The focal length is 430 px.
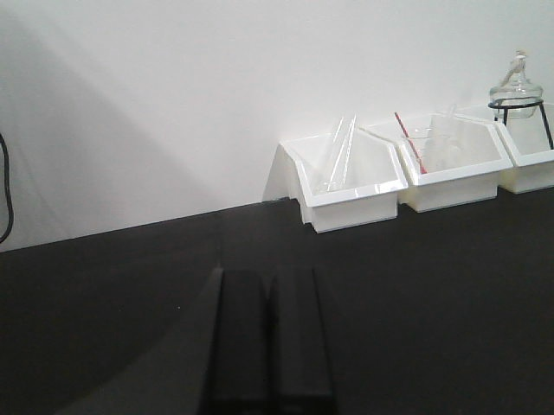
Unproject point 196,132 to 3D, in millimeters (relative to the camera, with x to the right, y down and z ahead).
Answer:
(-131, -104, 798)

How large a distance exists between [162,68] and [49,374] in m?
0.518

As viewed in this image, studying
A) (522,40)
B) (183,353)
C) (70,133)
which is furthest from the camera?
(522,40)

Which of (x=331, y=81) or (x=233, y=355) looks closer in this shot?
(x=233, y=355)

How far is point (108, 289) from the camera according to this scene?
0.594 m

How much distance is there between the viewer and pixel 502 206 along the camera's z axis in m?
0.637

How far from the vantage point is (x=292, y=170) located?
2.386 ft

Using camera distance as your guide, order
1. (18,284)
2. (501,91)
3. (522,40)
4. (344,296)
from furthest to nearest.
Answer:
(522,40)
(501,91)
(18,284)
(344,296)

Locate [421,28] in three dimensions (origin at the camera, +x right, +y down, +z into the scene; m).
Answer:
(0.284, -0.296, 0.798)

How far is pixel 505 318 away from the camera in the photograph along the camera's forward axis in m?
0.404

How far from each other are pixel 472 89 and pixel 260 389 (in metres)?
0.897

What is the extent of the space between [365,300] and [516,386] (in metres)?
0.165

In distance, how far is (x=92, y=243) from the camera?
774mm

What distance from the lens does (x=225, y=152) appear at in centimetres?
81.5

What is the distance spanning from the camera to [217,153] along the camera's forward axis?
0.813 metres

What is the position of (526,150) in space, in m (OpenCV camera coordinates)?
(0.468, -0.068, 0.780)

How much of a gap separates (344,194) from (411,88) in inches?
13.08

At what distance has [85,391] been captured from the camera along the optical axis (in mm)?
399

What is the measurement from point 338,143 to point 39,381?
0.607 m

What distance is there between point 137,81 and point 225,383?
753 millimetres

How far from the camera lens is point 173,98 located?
0.776 m

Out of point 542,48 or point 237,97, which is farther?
point 542,48
